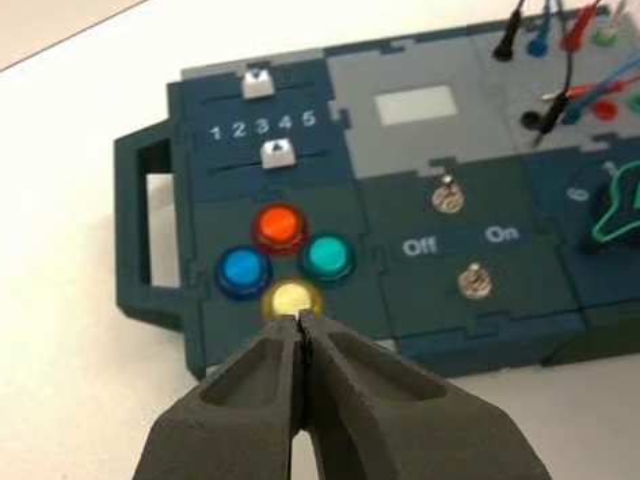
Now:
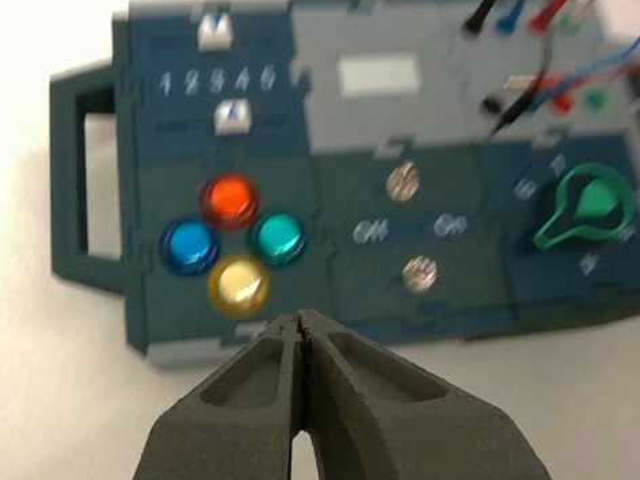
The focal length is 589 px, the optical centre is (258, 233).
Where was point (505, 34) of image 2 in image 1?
[538, 54]
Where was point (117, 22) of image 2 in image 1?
[170, 84]
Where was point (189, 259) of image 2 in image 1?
[242, 284]
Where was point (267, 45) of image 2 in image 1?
[307, 88]
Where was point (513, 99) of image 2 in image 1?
[547, 108]
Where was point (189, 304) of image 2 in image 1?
[243, 326]
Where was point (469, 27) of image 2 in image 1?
[500, 52]
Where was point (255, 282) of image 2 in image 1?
[307, 302]
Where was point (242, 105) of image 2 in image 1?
[285, 141]
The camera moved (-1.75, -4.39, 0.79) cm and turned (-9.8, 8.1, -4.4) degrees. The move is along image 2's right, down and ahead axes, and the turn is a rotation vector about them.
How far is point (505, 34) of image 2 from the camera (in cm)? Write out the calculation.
In image 1: (538, 54)
Lens distortion: small
Corrected for the turn = (538, 54) rotated by (9.8, -8.1, 4.4) degrees = (473, -29)
Disparity in y = -29 - 34 = -63 px
Pixels from centre = -29 - 233 = -262 px
Depth = (focal length × move down - pixels from centre × move ahead) / disparity = (589 × (-4.39) - (-262) × 0.79) / (-63) = (-2585.71 - (-206.98)) / (-63) = -2378.73 / (-63) = 37.8 cm
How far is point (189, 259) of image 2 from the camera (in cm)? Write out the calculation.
In image 1: (242, 284)
Lens distortion: small
Corrected for the turn = (242, 284) rotated by (9.8, -8.1, 4.4) degrees = (158, 178)
Disparity in y = 178 - 259 = -81 px
Pixels from centre = 178 - 233 = -55 px
Depth = (focal length × move down - pixels from centre × move ahead) / disparity = (589 × (-4.39) - (-55) × 0.79) / (-81) = (-2585.71 - (-43.45)) / (-81) = -2542.26 / (-81) = 31.4 cm
